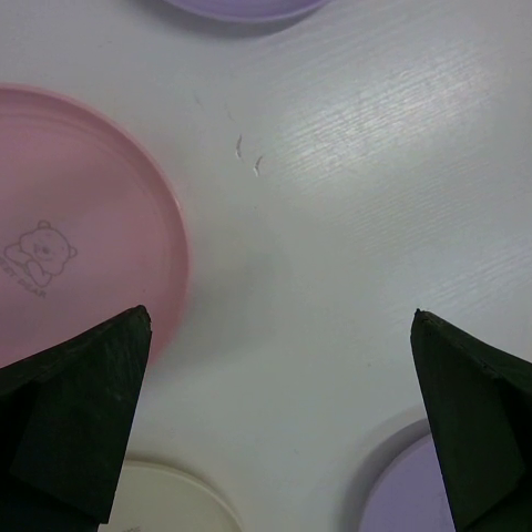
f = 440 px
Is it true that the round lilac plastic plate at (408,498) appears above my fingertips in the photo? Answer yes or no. no
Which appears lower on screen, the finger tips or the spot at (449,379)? the spot at (449,379)
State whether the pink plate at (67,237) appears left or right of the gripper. left
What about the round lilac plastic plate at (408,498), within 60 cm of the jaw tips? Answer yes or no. yes
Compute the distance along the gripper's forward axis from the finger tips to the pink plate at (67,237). 11.4 cm
